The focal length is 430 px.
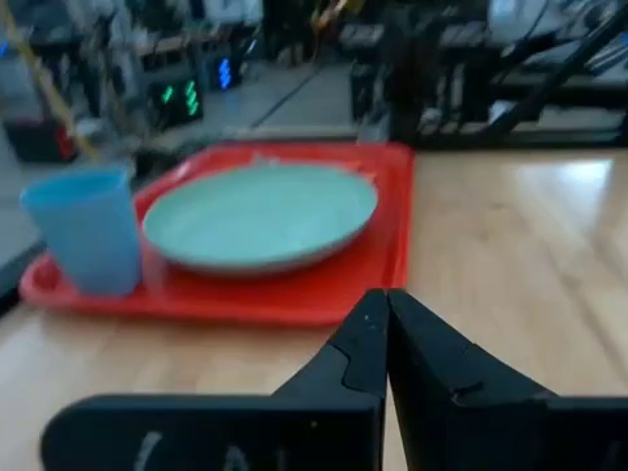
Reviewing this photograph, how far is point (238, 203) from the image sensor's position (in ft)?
1.791

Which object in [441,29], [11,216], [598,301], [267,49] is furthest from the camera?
[267,49]

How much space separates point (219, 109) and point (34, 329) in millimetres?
5039

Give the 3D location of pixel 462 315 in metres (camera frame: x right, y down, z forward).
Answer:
(0.117, 0.063, 0.324)

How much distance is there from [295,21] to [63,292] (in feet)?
20.245

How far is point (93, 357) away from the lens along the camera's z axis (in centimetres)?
32.6

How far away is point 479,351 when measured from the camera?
0.069 meters

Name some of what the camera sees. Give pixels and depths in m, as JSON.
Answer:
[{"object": "tray", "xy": [238, 300], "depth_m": 0.374}, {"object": "plate", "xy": [257, 215], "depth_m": 0.523}, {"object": "cup", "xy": [85, 234], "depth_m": 0.356}]

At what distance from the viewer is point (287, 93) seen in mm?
5374

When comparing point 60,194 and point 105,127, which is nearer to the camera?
point 60,194

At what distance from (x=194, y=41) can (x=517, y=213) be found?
204.80 inches

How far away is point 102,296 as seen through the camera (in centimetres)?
39.3

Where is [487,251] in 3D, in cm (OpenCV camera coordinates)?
(17.1, 1.6, 40.4)

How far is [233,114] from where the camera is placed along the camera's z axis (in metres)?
4.745

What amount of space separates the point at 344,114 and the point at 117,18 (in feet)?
7.724

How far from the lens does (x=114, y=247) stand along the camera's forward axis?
1.238 feet

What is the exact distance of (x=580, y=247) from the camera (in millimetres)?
392

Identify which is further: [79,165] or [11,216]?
[79,165]
